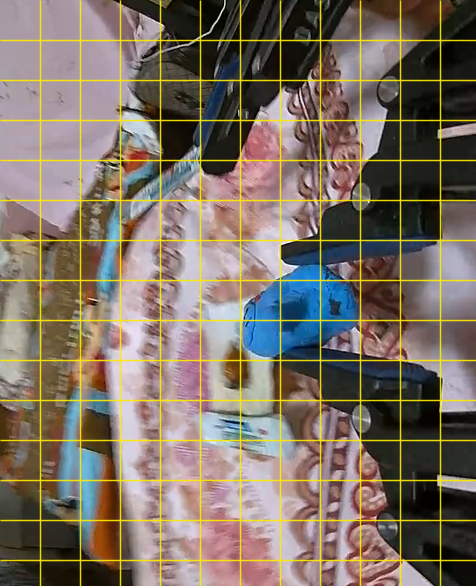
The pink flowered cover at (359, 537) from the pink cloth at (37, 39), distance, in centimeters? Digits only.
155.5
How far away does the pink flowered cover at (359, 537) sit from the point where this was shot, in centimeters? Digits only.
12.2
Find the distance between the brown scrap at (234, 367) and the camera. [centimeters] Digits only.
18.5
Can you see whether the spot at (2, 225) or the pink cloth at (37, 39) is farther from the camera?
spot at (2, 225)
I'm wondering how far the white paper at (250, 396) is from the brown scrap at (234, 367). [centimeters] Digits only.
1.8
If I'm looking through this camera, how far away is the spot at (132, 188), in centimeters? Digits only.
83.6
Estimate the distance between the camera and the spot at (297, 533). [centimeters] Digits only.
14.4
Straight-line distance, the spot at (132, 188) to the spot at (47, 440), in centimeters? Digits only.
84.8
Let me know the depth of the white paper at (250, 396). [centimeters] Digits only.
18.0
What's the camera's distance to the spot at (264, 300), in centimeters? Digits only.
12.8
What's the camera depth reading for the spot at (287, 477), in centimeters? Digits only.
15.9
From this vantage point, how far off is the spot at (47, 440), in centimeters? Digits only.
99.9
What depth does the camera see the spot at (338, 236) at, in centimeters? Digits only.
9.2
